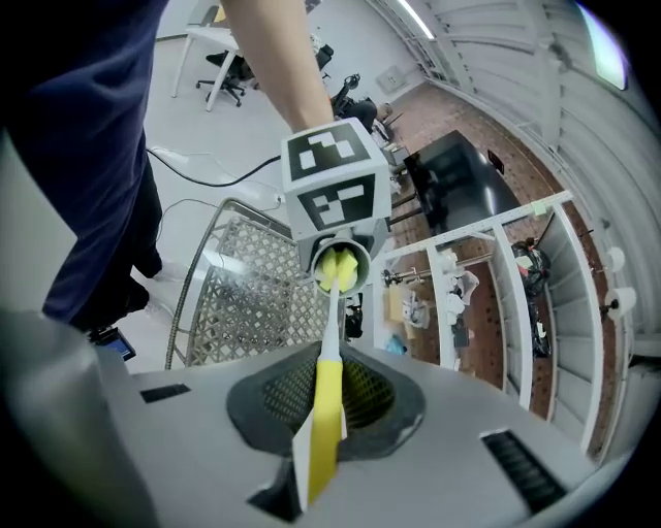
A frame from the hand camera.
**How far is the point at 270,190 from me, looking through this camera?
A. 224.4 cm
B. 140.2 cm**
B

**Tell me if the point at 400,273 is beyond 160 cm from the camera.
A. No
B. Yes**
A

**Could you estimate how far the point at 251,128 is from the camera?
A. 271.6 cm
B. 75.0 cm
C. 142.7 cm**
C

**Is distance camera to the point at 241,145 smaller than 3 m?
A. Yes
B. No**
A

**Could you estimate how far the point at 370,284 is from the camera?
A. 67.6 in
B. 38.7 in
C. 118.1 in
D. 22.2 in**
A

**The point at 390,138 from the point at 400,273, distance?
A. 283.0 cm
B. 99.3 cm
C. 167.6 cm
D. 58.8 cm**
A

